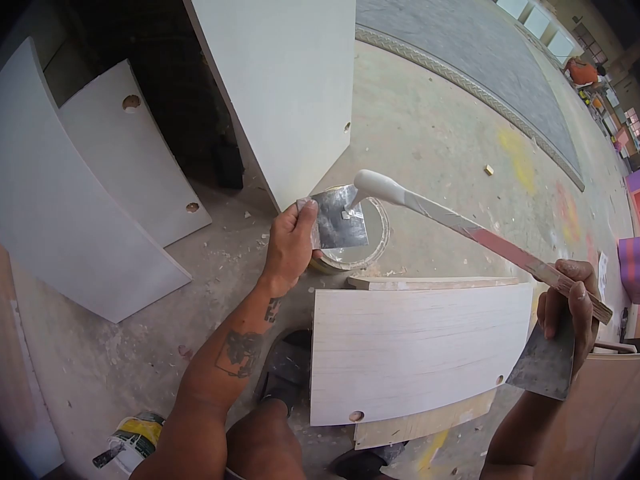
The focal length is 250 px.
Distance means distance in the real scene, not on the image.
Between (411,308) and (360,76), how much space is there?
84.6cm

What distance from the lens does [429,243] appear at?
69.0cm

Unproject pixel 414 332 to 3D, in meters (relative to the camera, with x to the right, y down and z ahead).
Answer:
(0.198, 0.196, 0.464)

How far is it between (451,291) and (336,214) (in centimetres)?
33.3

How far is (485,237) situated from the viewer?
0.19m

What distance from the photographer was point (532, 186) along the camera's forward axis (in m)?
0.85

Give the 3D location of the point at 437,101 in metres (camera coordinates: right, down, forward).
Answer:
(0.494, -0.586, 0.830)

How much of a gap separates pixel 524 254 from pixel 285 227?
0.966 ft

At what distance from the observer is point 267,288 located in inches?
12.57

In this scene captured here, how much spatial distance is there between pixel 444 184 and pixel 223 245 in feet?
2.38

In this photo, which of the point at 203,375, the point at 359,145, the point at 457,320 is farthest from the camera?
the point at 359,145

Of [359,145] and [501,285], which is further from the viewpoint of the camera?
[359,145]

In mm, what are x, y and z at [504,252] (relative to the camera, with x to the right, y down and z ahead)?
(165, 12, 175)

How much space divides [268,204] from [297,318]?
0.31m

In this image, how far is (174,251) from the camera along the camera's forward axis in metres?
0.57

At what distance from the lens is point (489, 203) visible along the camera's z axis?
77.3cm

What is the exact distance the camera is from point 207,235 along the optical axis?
0.61 metres

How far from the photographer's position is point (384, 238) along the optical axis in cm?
46.8

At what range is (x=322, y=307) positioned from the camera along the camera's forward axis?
0.45m

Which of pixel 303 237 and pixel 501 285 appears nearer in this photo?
pixel 303 237

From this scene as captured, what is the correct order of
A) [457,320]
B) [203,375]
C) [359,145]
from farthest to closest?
[359,145] → [457,320] → [203,375]

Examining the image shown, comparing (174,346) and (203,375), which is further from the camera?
(174,346)

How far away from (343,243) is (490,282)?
43.6 cm
